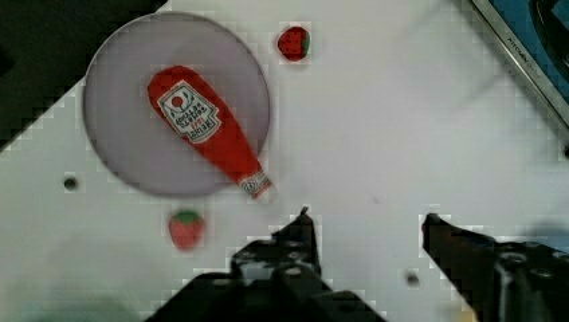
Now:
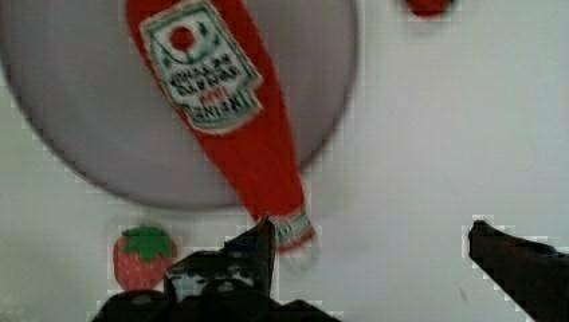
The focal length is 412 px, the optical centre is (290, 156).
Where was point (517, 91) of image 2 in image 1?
[441, 94]
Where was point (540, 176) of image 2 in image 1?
[461, 136]
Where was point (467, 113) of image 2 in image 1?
[417, 113]
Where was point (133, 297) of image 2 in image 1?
on the gripper
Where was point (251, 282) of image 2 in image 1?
on the gripper
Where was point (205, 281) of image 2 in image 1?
on the gripper
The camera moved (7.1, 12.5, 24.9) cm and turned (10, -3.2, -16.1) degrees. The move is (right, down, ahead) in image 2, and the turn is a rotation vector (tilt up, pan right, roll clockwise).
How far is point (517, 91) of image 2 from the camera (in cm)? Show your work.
Same point in image 1: (441, 94)
Lens distortion: small
With the camera's turn undone = (441, 94) rotated by (-10, 3.2, 16.1) degrees = (469, 213)
Disparity in y = 213 - 91 = 122 px
Pixels from centre = 213 - 156 = 57 px
Depth = (focal length · move down - pixels from centre · move ahead) / disparity = (412 · 12.5 - 57 · 24.9) / 122 = (5150 - 1419.3) / 122 = 3730.7 / 122 = 30.6 cm
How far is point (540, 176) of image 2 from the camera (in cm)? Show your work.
Same point in image 1: (461, 136)
Lens distortion: small
With the camera's turn undone = (461, 136) rotated by (-10, 3.2, 16.1) degrees = (480, 262)
Disparity in y = 262 - 176 = 86 px
Pixels from centre = 262 - 156 = 106 px
Depth = (focal length · move down - pixels from centre · move ahead) / disparity = (412 · 12.5 - 106 · 24.9) / 86 = (5150 - 2639.4) / 86 = 2510.6 / 86 = 29.2 cm
